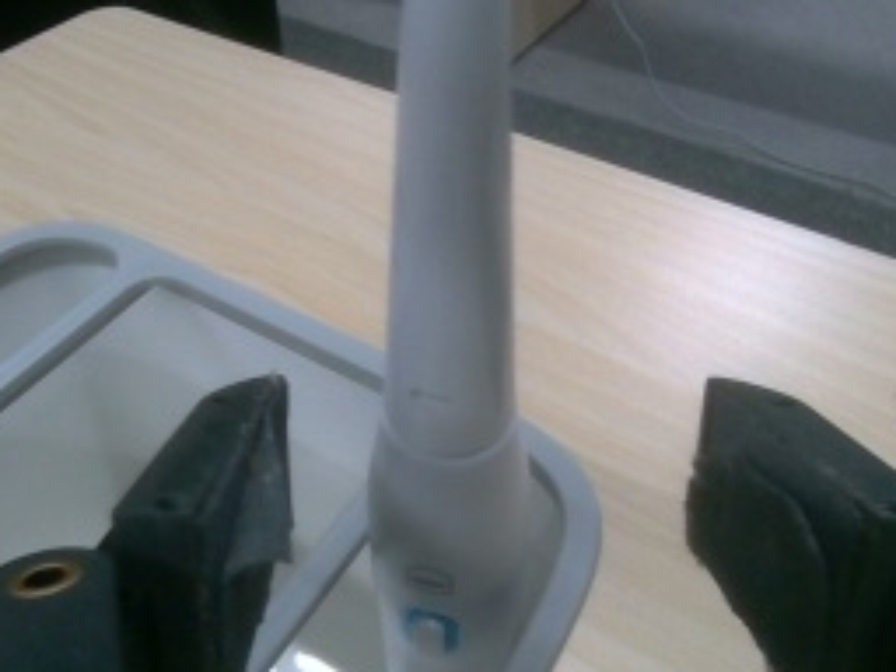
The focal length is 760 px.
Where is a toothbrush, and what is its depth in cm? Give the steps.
Pixel: (446, 484)
Edge pixels: (388, 368), (514, 363)
Apparent size = √((514 − 388)² + (368 − 363)²) = 126 px
True size ≈ 1.4 cm
Depth = focal length × true size ÷ apparent size = 760 × 1.4 ÷ 126 = 8.4 cm
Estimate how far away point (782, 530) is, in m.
0.078
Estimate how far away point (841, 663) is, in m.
0.071
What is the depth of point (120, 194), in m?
0.369
